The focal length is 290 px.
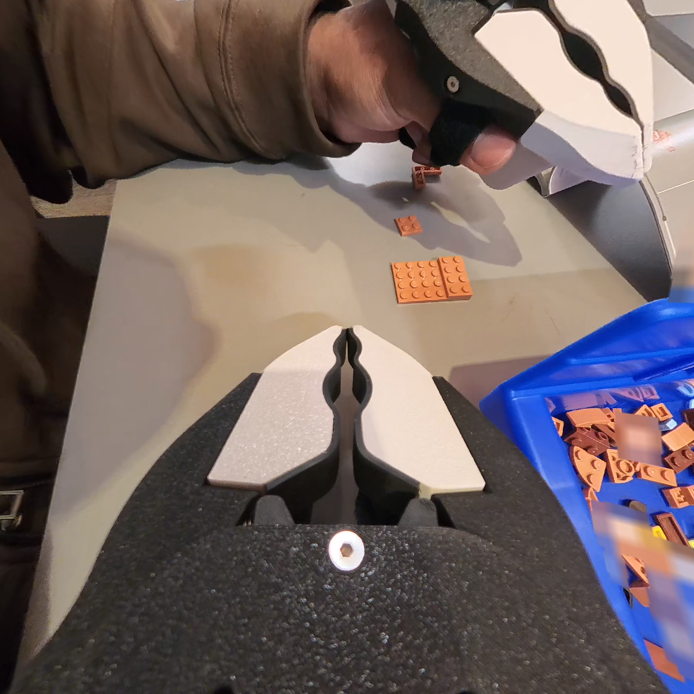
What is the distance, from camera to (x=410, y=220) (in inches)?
8.59

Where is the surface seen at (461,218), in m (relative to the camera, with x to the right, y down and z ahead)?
(0.088, -0.099, 0.224)

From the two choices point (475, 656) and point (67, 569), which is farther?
point (67, 569)

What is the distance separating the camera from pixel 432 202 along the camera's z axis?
23.1cm

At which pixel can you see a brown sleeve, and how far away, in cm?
(150, 82), 19.2 cm

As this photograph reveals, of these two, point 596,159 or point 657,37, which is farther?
point 657,37

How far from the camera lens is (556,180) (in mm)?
225

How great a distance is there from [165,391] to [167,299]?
0.063m

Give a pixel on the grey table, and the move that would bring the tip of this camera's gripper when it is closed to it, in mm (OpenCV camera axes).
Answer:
(262, 232), offset (-62, -76, 71)

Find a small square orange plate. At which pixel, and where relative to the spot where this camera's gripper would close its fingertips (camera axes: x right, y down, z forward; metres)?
[408, 225], offset (0.045, -0.081, 0.070)

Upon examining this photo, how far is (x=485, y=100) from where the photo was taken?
118mm

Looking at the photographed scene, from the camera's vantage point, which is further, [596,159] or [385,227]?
[385,227]

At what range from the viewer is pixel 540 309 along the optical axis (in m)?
0.192

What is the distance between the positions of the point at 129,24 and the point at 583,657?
32.4 centimetres

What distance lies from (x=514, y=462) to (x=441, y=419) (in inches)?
0.76

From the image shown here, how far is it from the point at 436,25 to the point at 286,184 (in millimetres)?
150

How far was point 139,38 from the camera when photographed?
181mm

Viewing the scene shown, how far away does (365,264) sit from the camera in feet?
0.673

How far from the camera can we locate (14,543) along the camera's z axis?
0.131 meters

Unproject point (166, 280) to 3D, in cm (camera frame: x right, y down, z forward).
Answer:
(-12.2, -4.5, 19.7)
